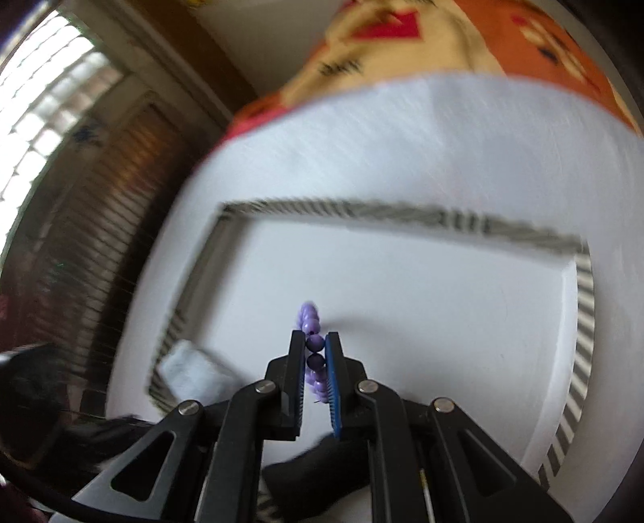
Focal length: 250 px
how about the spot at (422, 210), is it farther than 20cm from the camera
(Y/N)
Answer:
N.
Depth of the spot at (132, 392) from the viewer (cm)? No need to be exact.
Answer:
27cm.
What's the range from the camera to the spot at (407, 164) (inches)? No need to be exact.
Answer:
7in.
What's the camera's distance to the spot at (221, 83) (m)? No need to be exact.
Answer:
0.46m.
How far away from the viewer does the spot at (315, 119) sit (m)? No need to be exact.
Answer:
0.23m.
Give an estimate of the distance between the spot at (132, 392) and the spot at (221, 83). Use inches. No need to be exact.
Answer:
28in.
